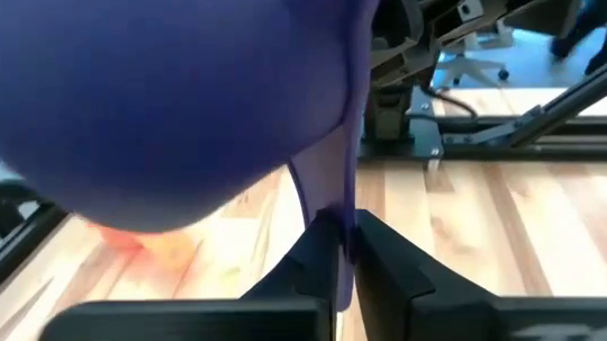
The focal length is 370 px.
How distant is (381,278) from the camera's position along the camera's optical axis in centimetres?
7.3

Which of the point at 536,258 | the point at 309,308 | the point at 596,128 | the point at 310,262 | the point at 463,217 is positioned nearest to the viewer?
the point at 309,308

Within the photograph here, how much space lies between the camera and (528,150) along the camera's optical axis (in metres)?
0.43

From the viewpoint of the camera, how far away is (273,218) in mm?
409

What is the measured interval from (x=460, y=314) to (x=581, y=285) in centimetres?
33.9

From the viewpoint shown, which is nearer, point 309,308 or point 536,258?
point 309,308

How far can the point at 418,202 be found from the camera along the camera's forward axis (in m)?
0.40

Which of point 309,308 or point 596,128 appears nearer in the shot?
point 309,308

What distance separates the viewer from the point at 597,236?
335 millimetres

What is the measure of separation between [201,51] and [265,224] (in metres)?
0.34

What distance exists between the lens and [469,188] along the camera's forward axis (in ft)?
1.35

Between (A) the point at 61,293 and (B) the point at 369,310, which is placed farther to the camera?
(A) the point at 61,293

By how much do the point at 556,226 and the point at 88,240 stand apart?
0.50m

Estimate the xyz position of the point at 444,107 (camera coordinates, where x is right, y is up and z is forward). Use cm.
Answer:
(21.2, 9.5, 54.0)

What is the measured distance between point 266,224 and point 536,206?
0.943ft

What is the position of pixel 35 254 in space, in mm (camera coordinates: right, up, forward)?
(-296, -93, 405)

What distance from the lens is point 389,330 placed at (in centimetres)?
6.9

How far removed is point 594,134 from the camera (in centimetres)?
43.6

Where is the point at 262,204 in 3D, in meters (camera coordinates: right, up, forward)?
(-0.048, -0.040, 0.432)

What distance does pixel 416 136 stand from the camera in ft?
1.52

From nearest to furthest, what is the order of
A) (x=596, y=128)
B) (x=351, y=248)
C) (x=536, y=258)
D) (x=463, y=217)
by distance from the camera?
1. (x=351, y=248)
2. (x=536, y=258)
3. (x=463, y=217)
4. (x=596, y=128)

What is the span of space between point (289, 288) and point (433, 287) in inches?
0.96

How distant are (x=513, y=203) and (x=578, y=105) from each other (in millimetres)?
133
